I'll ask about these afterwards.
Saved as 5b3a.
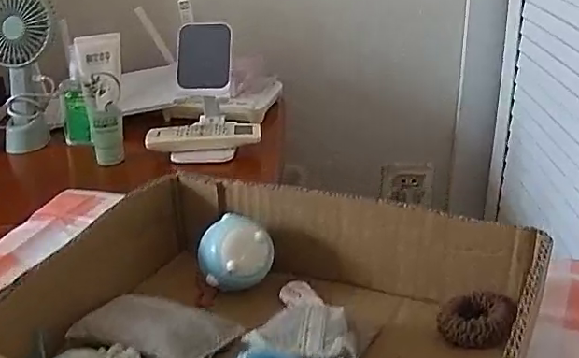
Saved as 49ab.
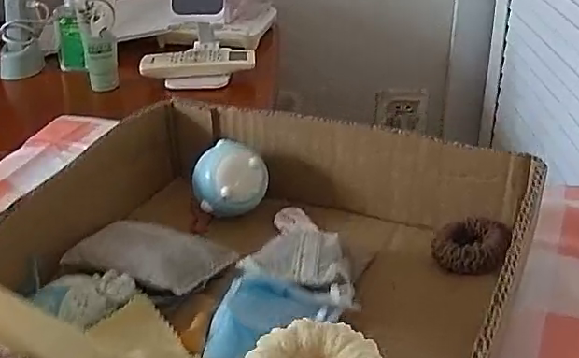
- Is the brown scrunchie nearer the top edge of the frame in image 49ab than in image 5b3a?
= yes
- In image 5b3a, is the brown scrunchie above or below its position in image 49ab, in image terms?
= below
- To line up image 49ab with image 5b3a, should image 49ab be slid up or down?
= down
